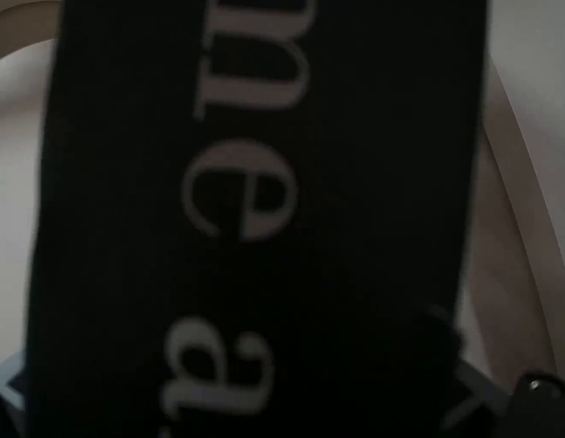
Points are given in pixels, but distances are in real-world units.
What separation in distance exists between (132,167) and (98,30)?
2.0 centimetres

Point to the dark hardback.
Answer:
(262,155)

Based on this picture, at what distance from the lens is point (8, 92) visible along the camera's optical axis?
1.332 m

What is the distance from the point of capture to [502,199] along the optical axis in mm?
1757

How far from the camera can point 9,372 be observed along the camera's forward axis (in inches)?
2.84

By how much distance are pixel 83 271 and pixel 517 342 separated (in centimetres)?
199.0

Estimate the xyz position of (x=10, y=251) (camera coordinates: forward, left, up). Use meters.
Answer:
(1.289, 0.908, -0.119)

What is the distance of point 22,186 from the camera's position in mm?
1317

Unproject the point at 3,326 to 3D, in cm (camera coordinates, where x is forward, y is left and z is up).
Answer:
(126.2, 91.7, -36.9)

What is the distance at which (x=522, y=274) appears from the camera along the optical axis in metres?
1.740

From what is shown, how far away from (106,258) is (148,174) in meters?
0.013

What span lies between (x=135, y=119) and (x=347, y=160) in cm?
2.9

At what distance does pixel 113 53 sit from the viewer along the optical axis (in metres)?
0.054

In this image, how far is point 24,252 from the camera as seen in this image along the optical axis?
1301 mm

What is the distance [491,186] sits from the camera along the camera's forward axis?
175.3 centimetres
